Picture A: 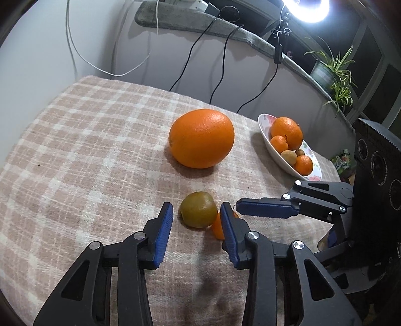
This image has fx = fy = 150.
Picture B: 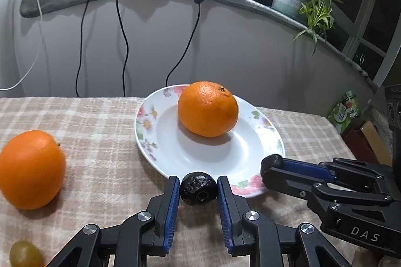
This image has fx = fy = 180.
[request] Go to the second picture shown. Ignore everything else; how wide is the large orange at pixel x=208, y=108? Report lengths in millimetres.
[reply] Somewhere near 72 mm.
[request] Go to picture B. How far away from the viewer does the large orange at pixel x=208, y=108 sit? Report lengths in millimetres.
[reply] About 191 mm.
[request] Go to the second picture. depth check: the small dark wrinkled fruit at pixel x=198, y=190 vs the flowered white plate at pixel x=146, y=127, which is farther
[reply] Probably the flowered white plate.
